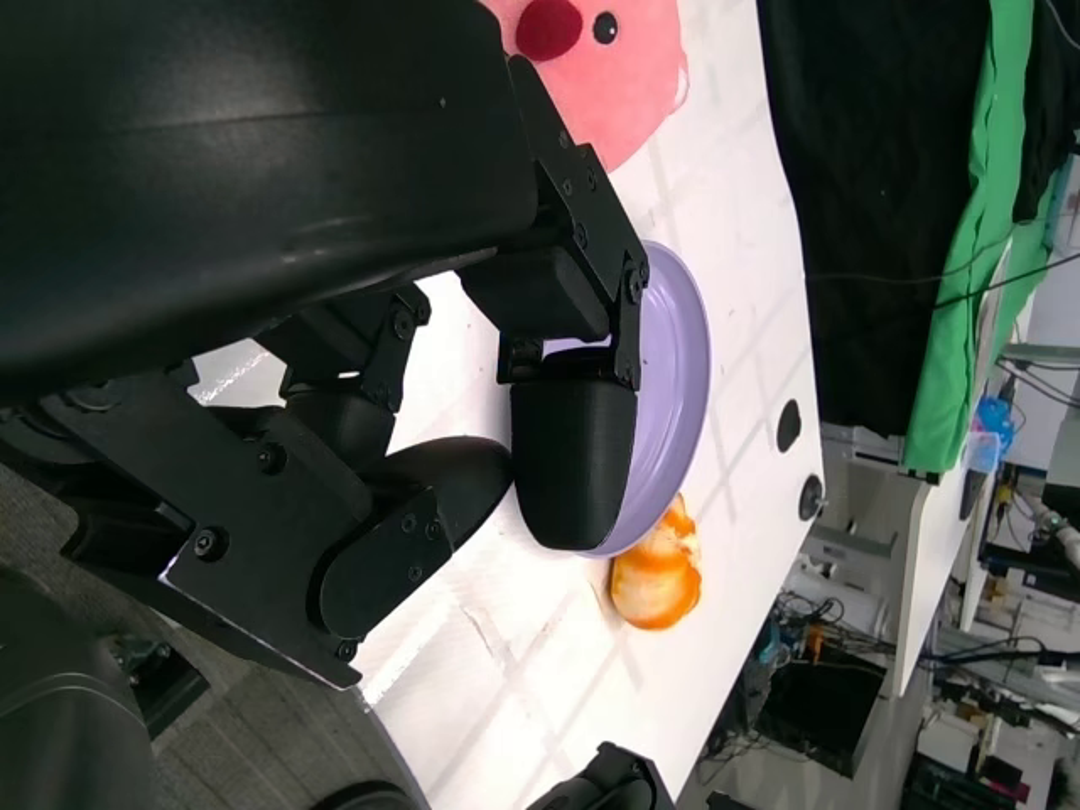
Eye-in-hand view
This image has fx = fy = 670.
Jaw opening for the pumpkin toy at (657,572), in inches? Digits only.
3.3
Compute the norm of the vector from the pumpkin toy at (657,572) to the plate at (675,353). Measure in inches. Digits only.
6.0
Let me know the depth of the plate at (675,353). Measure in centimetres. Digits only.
47.2
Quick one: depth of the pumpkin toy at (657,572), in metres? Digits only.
0.455
